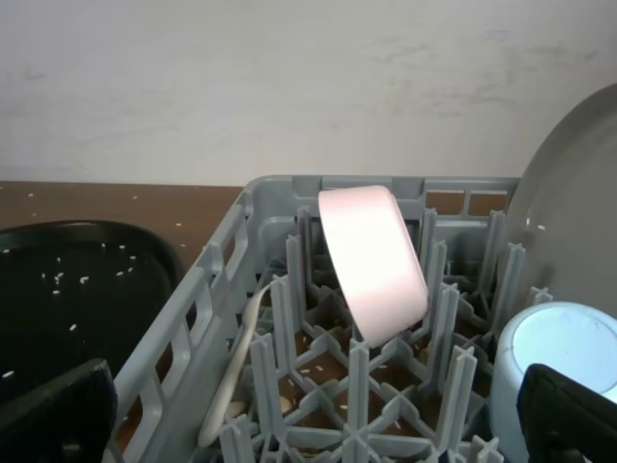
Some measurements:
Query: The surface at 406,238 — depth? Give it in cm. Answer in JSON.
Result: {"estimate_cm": 26.2}
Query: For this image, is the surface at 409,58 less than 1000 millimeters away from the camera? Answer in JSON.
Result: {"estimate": true}
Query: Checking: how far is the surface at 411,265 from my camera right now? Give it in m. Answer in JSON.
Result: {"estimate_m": 0.256}
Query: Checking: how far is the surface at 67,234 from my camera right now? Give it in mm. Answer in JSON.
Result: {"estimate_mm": 516}
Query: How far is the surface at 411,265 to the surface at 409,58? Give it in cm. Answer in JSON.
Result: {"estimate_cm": 37.8}
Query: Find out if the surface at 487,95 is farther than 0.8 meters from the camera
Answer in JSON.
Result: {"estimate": false}
